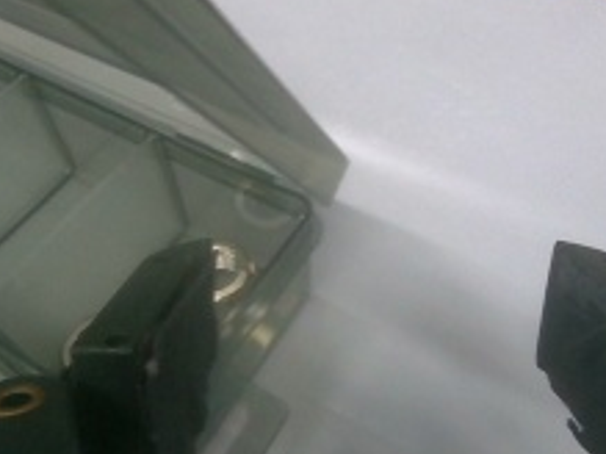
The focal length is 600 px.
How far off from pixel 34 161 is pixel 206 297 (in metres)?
0.131

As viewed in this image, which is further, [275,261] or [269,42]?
[269,42]

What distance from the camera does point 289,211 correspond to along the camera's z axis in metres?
0.146

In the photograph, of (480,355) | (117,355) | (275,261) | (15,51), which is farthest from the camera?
(15,51)

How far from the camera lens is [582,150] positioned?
0.669ft

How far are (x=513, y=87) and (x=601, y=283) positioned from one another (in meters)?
0.159

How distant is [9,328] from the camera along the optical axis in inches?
5.48

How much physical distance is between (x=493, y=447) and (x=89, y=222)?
11.7 centimetres

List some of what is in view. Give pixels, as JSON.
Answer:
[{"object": "small metal ring", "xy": [231, 267]}]

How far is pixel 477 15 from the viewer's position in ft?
0.827

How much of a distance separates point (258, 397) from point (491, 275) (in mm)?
88

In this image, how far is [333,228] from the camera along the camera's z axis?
7.54 inches

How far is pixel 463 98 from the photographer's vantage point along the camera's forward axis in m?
0.223

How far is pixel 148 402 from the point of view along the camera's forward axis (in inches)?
2.75

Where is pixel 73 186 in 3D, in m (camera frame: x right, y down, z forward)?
(-0.078, -0.013, 0.207)

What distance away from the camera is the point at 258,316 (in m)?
0.137

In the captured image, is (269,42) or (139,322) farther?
(269,42)

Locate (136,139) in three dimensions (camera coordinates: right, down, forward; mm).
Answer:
(-46, -24, 171)
